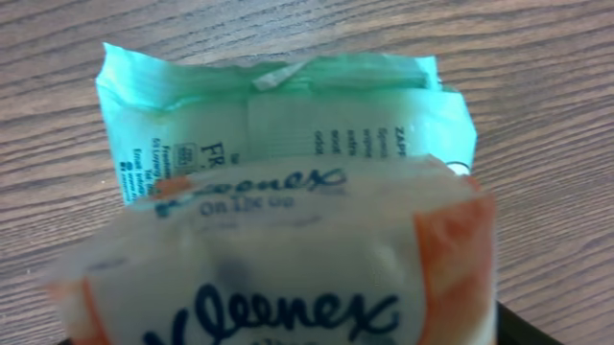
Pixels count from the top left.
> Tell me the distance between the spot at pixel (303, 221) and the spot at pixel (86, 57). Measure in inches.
5.6 inches
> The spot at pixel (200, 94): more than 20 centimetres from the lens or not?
No
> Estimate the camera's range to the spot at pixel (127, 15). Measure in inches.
5.6 inches
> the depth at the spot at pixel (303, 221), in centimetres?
6.8 centimetres
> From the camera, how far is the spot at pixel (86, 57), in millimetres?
143 millimetres
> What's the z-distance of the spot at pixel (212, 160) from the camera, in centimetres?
11.8 centimetres
